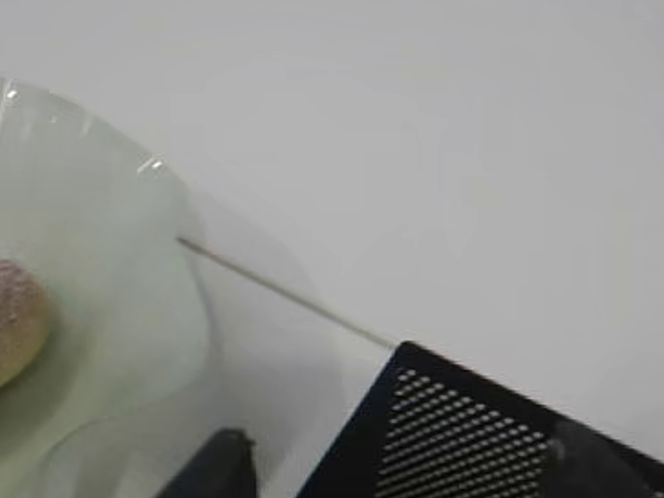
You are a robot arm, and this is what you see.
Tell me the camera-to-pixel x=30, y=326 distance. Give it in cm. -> 28
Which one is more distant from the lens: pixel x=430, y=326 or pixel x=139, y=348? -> pixel x=430, y=326
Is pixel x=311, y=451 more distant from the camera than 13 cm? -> Yes
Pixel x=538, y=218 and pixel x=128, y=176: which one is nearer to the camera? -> pixel x=128, y=176
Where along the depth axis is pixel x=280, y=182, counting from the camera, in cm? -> 38
